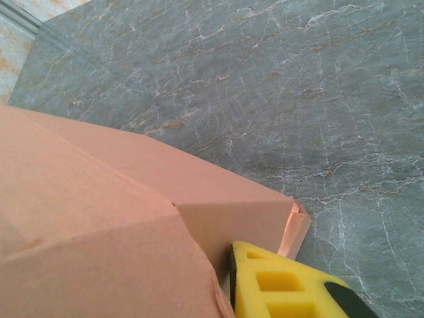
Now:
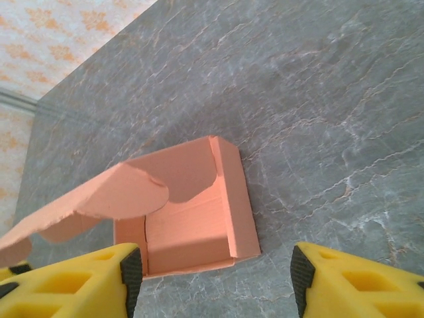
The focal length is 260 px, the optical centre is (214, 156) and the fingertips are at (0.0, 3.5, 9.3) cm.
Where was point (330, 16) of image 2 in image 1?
out of view
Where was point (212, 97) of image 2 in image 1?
[282, 95]
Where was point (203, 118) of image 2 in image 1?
[262, 120]
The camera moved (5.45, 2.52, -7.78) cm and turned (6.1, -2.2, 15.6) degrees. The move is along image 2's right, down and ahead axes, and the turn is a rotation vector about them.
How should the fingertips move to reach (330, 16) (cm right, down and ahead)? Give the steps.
In image 1: out of view, so can't triangulate
Estimated depth ≈ 22.7 cm
Right of the camera ≈ 10.3 cm
Down from the camera ≈ -12.4 cm
From the fingertips = (right, down, depth) - fingertips = (10.3, -12.4, 22.7) - (0.0, 3.5, 9.3) = (10.3, -15.9, 13.4) cm
Between the fingers? no
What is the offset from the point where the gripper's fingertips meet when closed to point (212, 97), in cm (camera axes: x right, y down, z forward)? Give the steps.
In image 1: (282, 95)
Lens distortion: small
Corrected for the turn = (282, 95) rotated by (-6.1, 2.2, -15.6) degrees = (276, 106)
Parallax in x = 276 - 212 = 64 px
Pixels from centre = 276 - 214 = 62 px
Depth = (focal length · move right - pixels from centre · move ahead) / parallax = (260 · 5.45 - 62 · (-7.78)) / 64 = (1417 - (-482.36)) / 64 = 1899.36 / 64 = 29.7 cm
Right of the camera = (x - centre x) · depth / focal length = (212 - 214) · 29.7 / 260 = -0.2 cm
Down from the camera = (y - centre y) · depth / focal length = (97 - 156) · 29.7 / 260 = -6.7 cm
From the fingertips = (right, down, depth) - fingertips = (-0.2, -6.7, 29.7) - (0.0, 3.5, 9.3) = (-0.2, -10.2, 20.4) cm
Between the fingers? no
